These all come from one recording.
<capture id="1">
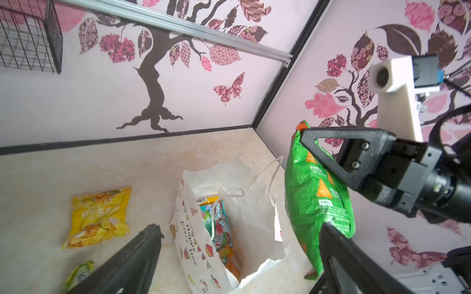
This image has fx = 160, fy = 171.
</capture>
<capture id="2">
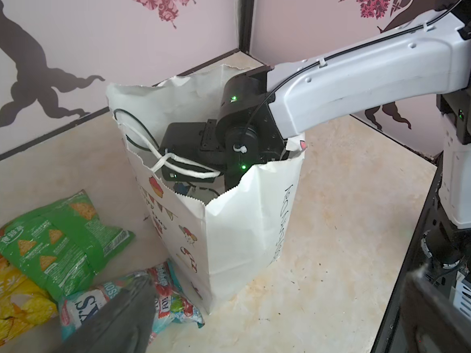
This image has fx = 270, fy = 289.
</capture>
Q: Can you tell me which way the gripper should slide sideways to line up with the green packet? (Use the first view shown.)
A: Right
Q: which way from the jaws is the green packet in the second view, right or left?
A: Left
